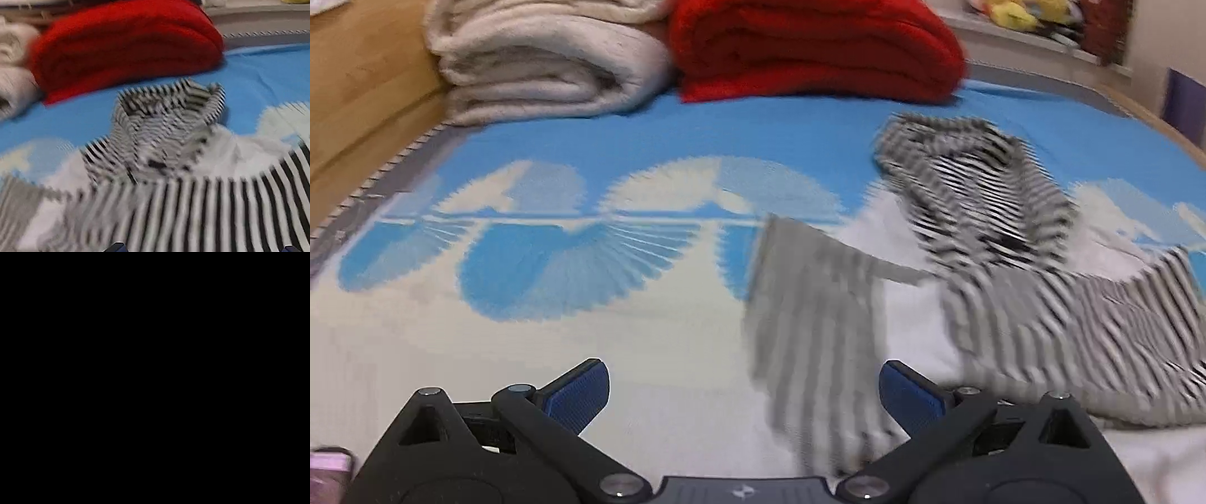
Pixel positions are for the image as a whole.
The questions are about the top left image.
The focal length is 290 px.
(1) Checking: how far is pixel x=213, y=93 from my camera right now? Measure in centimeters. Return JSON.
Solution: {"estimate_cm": 56.6}
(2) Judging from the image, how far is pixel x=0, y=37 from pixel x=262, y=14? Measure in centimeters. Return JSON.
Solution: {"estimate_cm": 104.6}
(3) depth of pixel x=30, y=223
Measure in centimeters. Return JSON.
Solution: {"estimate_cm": 33.7}
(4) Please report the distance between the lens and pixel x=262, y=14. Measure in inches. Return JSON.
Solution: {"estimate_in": 46.6}
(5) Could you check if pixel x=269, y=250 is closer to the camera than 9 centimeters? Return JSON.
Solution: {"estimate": false}
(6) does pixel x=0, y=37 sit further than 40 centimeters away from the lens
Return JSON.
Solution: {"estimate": true}
